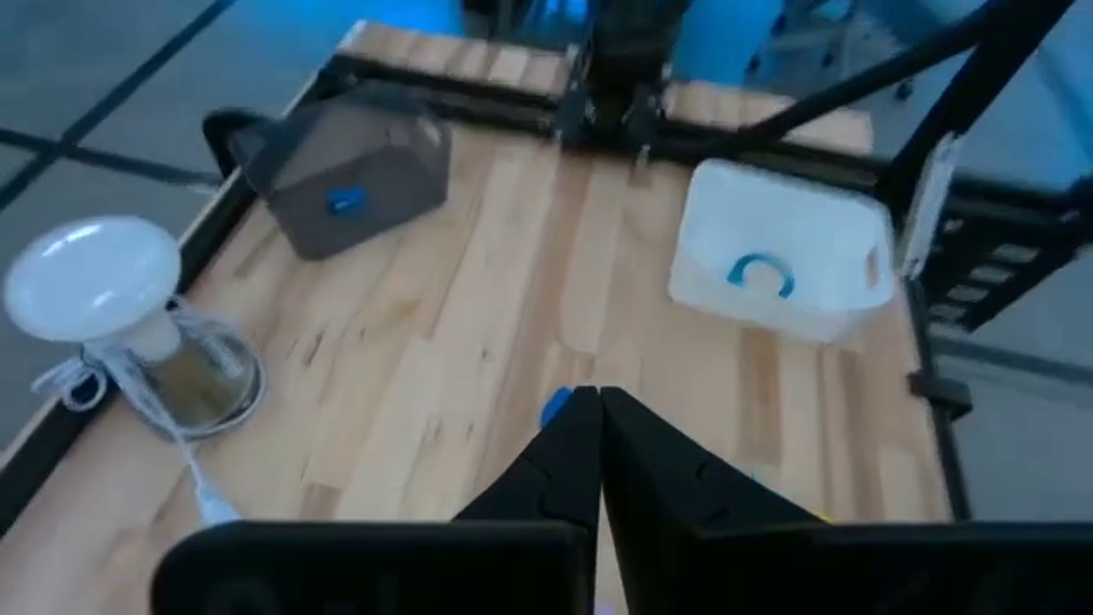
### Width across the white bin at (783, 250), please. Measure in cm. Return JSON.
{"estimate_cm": 20.6}

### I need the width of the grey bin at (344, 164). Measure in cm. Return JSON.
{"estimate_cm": 20.8}

